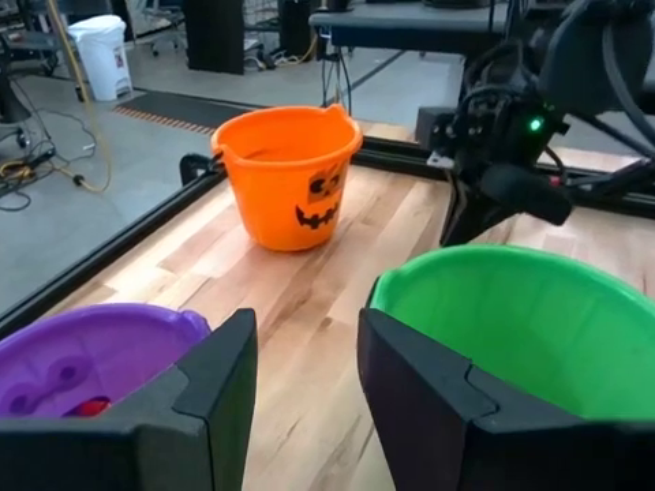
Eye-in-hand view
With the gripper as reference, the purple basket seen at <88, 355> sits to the left.
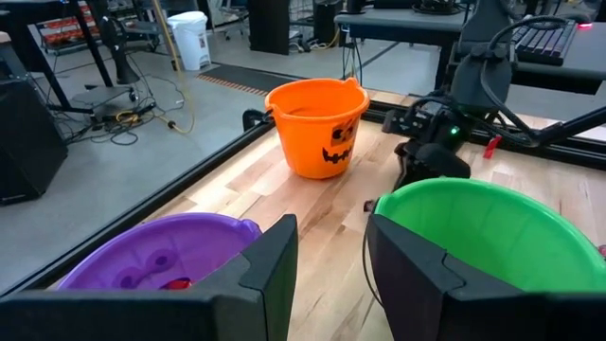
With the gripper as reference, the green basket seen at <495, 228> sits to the right.
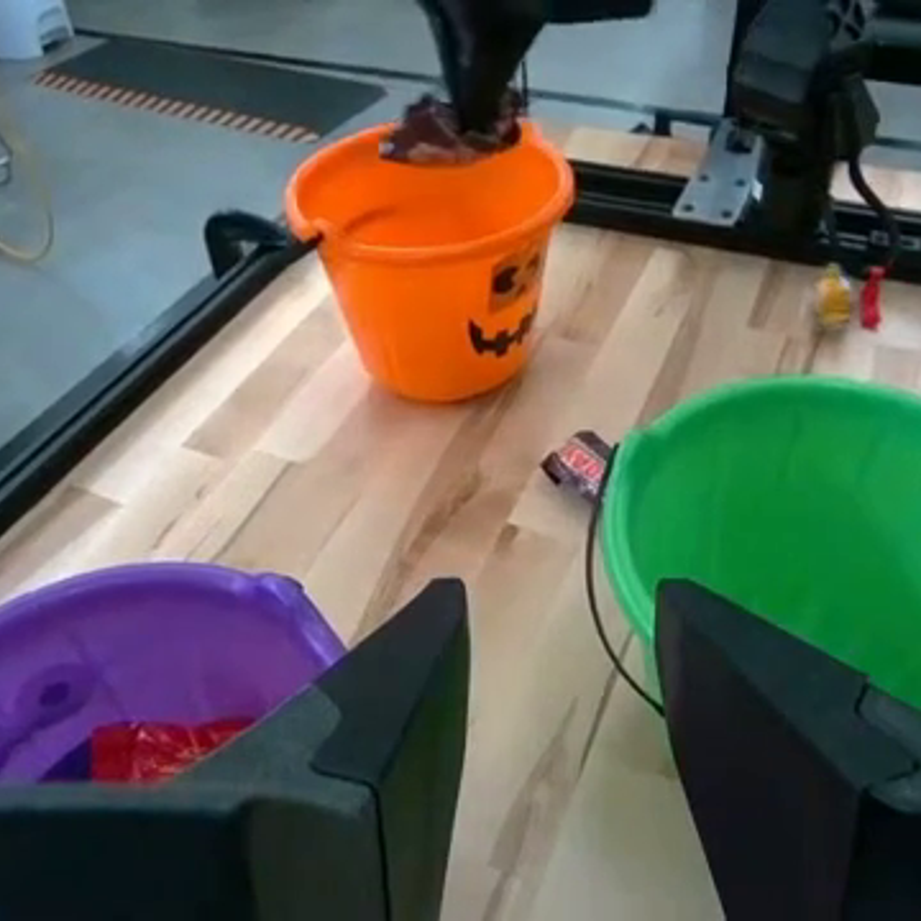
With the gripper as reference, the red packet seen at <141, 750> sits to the left.
